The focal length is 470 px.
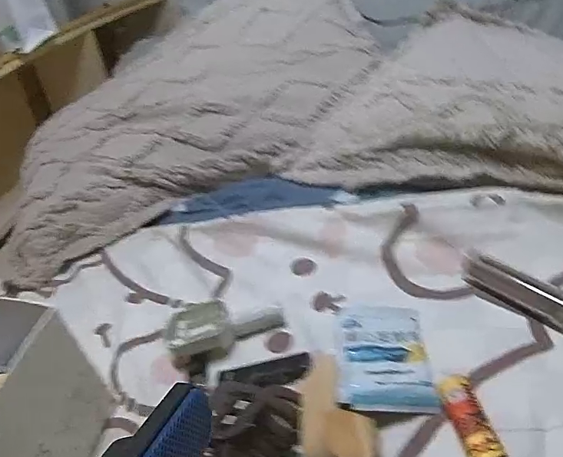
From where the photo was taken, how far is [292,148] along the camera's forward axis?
2.114 feet

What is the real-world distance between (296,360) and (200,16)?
2.165 ft

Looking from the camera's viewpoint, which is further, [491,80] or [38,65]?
[38,65]

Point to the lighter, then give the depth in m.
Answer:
(479, 430), 0.237 m

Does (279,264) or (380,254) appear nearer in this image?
(380,254)

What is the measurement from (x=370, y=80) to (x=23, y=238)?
53.9cm

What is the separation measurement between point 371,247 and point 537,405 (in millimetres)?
209

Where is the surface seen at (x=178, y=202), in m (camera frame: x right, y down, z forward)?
(-0.146, -0.036, 0.658)

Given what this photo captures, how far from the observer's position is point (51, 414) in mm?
318

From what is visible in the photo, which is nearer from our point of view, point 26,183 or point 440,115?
point 440,115

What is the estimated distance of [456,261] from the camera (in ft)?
1.203

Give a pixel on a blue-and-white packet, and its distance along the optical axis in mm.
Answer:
(383,357), 302 mm

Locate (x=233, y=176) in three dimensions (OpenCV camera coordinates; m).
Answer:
(-0.069, -0.072, 0.668)

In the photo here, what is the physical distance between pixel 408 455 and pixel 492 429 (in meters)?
0.053

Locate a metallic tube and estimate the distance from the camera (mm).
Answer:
(525, 296), 304 mm

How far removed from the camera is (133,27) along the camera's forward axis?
1.294 metres

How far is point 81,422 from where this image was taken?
0.346 meters

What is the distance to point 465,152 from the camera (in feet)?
1.403

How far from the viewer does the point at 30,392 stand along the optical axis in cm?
30.3

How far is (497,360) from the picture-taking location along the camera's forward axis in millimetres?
282

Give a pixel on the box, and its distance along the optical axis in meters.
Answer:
(57,392), 0.329 meters
